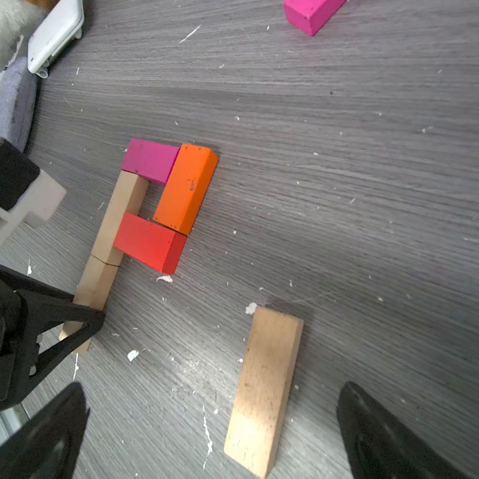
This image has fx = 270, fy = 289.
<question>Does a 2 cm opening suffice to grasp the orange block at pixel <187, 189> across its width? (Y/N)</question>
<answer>N</answer>
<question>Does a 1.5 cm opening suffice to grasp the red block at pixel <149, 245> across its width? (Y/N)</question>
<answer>N</answer>
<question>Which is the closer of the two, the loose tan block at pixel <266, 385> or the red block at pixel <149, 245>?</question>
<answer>The loose tan block</answer>
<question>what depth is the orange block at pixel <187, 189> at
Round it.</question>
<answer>0.19 m</answer>
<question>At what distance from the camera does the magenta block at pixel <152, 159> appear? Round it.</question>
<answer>0.22 m</answer>
